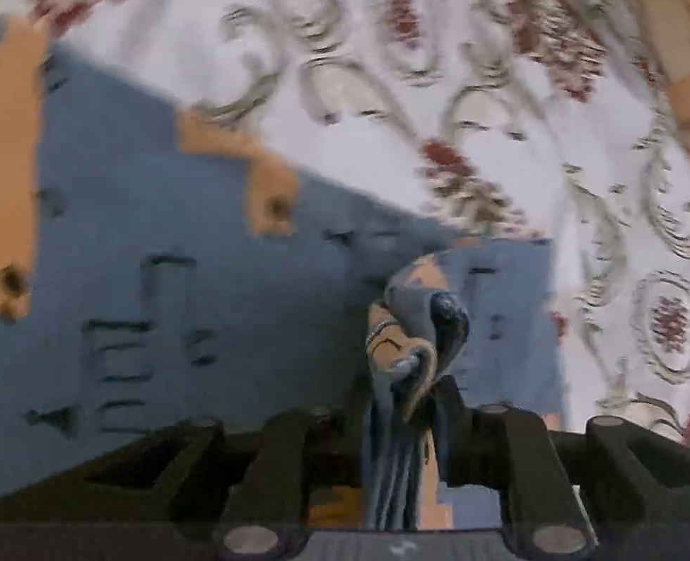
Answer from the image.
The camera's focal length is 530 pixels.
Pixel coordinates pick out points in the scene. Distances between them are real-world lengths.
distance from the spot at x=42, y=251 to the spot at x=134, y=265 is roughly 0.029 m
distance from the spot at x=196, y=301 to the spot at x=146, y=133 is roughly 0.056 m
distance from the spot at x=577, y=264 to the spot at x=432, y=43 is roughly 0.176 m
